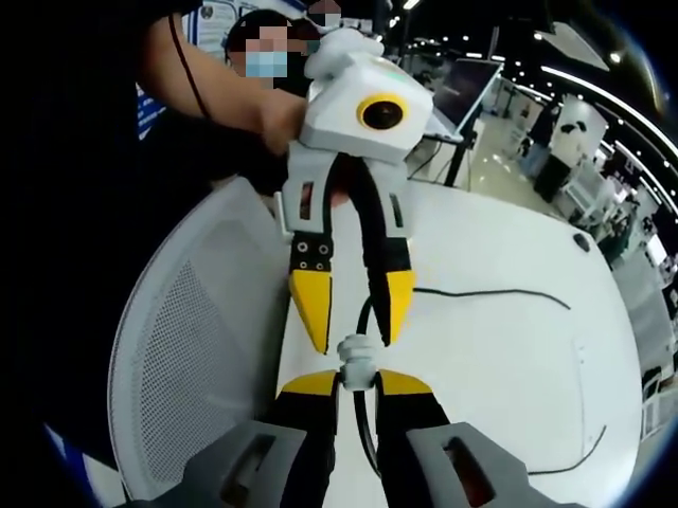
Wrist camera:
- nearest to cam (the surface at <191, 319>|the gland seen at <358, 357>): the gland seen at <358, 357>
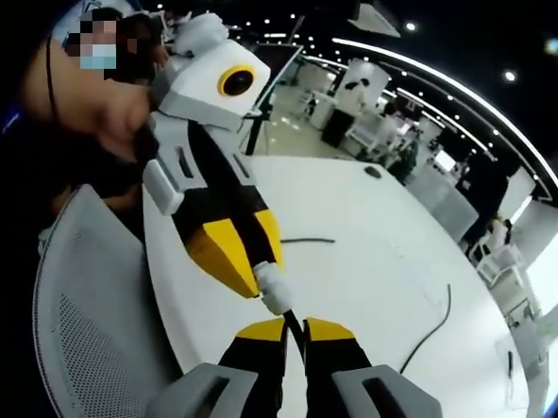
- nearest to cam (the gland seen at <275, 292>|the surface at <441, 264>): the gland seen at <275, 292>
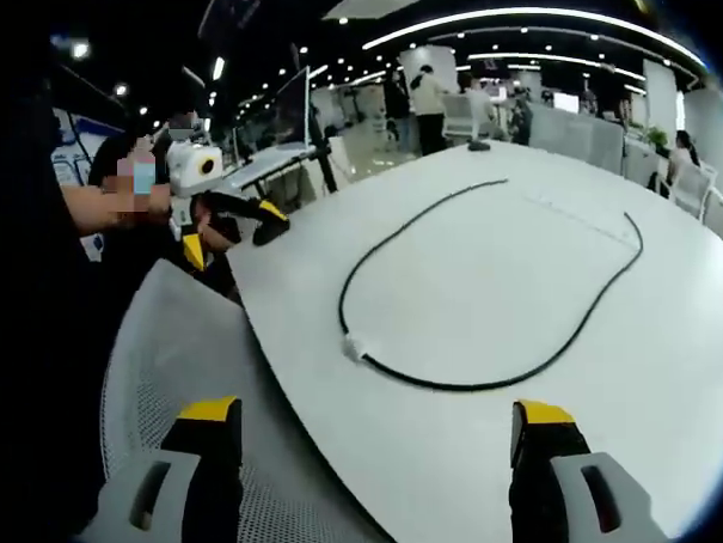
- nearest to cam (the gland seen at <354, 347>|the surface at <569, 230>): the gland seen at <354, 347>
